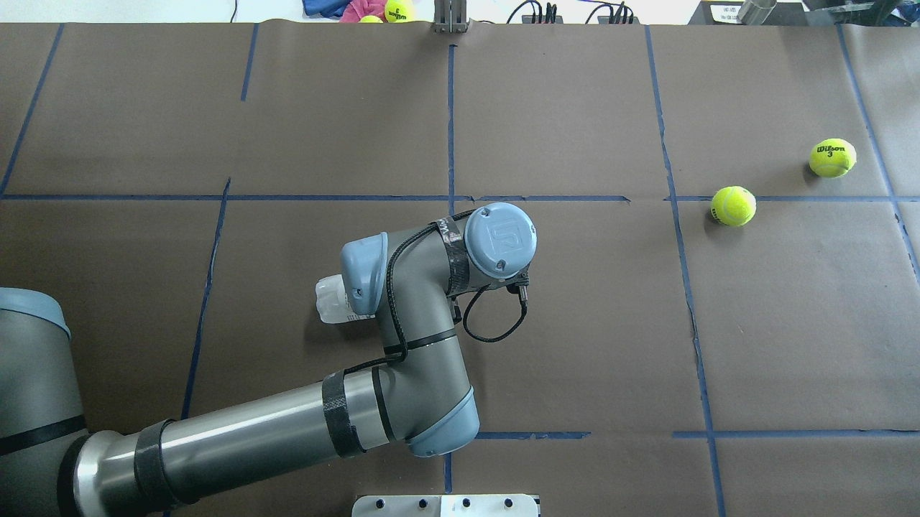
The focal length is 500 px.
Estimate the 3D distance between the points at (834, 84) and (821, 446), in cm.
69.5
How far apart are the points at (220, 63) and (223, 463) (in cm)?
83.3
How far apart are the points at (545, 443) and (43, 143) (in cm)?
104.2
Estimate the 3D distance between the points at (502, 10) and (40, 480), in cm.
118.4
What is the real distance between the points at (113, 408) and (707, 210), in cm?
101.9
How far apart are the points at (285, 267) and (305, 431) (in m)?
0.446
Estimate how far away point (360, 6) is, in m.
1.159
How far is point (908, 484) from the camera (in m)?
0.738
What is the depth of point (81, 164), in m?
0.915
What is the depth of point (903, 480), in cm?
74.1
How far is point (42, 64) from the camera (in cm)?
98.6
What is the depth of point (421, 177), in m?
0.912
